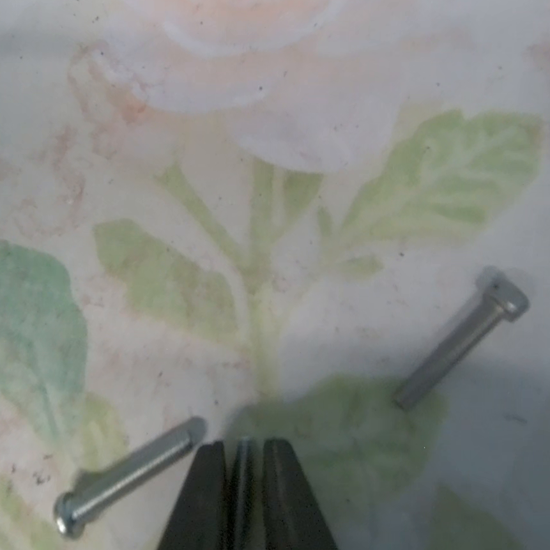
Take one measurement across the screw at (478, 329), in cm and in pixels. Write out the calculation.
Real span ≈ 3.4 cm
Edges: (415, 404), (516, 286)
Span in the image = √((516 - 415)² + (404 - 286)²) = 155 px
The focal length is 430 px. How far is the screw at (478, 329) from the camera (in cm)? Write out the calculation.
Distance = focal length × real span / span in the image = 430 × 3.4 / 155 = 9.4 cm
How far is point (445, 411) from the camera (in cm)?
9.7
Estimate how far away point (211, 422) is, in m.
0.103
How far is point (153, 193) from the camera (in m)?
0.122
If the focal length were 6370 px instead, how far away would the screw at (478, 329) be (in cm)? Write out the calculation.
Distance = focal length × real span / span in the image = 6370 × 3.4 / 155 = 139.7 cm
